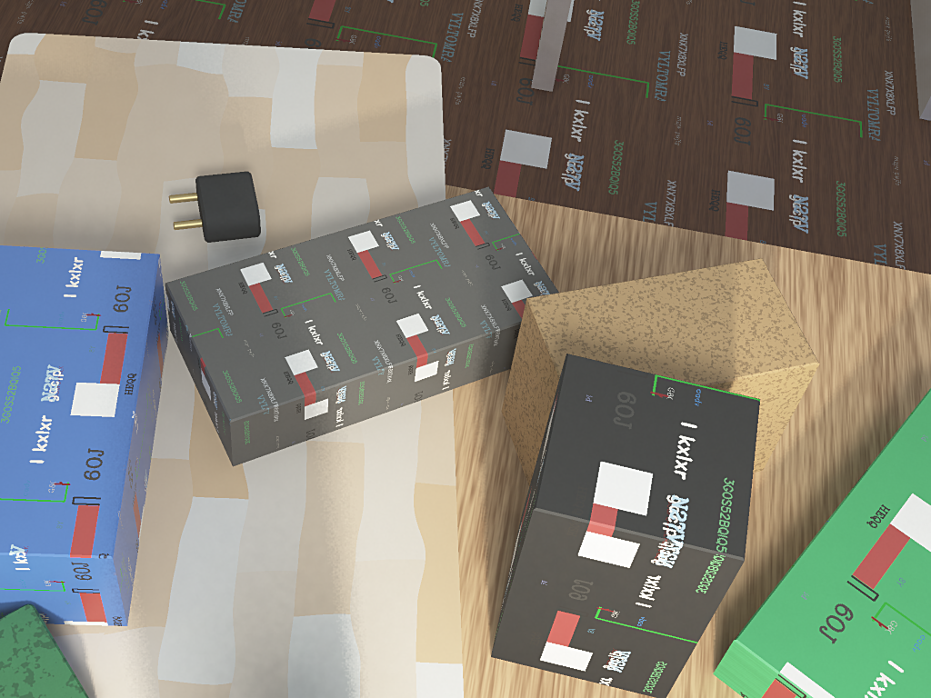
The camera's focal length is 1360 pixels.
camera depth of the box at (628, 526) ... 49.1 centimetres
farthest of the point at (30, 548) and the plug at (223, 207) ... the plug at (223, 207)
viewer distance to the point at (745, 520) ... 49.8 centimetres
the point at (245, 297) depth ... 64.9 centimetres
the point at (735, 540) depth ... 49.3 centimetres
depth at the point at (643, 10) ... 212.4 centimetres
